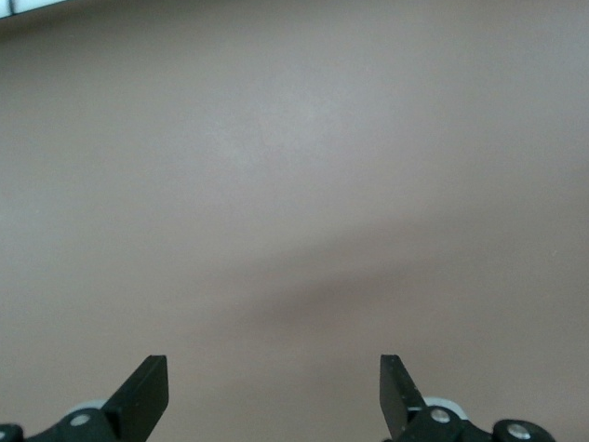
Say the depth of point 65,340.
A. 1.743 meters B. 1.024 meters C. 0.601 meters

C

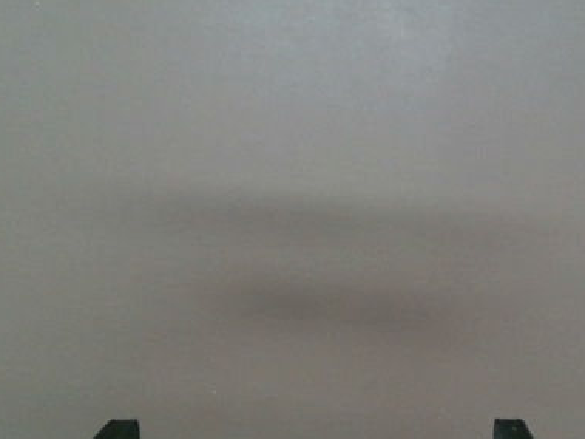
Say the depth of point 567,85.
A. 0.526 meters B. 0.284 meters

A

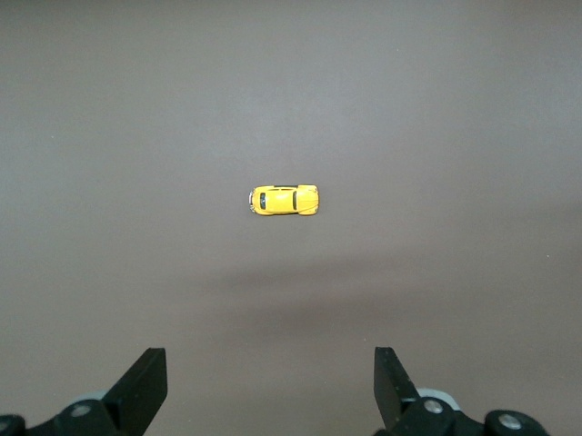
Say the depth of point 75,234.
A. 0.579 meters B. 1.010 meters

A

